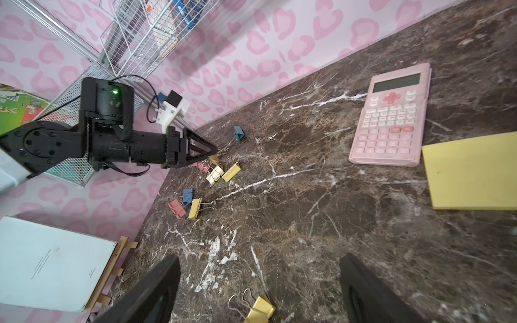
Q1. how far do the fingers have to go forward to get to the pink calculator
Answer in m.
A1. 0.192m forward.

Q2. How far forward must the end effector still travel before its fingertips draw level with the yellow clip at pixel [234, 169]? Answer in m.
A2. Something like 0.343m.

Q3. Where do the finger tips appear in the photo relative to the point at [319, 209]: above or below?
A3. In the photo, the finger tips are below the point at [319, 209].

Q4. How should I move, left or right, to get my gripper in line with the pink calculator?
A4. My answer: right.

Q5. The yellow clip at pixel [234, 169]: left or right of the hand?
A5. That's left.

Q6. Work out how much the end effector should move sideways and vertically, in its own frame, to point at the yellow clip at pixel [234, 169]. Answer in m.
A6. Move 0.060m left and 0.136m down.

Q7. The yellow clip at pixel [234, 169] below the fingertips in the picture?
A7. No.

